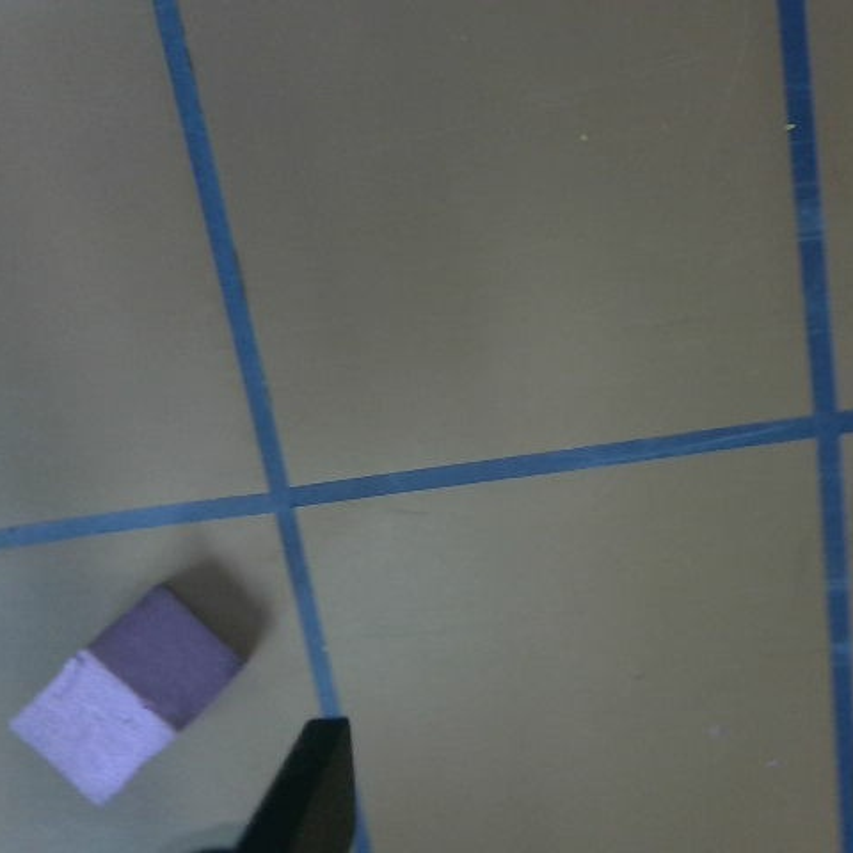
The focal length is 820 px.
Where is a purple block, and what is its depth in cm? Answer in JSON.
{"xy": [159, 647], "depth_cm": 37.1}
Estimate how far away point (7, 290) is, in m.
0.36
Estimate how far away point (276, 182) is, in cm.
34.0
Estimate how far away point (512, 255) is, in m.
0.34
